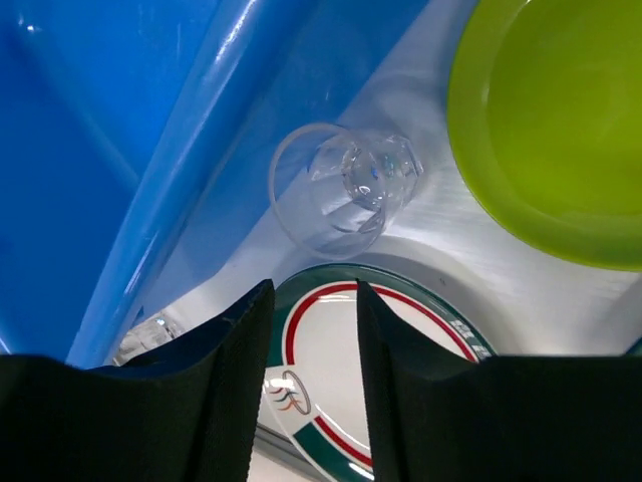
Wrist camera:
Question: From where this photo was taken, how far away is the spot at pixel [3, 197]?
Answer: 30.8 centimetres

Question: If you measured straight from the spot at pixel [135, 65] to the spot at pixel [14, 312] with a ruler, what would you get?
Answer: 20.9 centimetres

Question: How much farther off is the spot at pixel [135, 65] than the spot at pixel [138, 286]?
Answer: 17.0 centimetres

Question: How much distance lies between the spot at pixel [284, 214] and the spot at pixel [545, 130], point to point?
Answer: 17.4 centimetres

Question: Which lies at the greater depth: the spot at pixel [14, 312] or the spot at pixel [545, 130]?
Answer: the spot at pixel [14, 312]

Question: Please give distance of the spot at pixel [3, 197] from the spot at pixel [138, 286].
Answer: 24.8 centimetres

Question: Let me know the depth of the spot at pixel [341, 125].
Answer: 24.3 centimetres

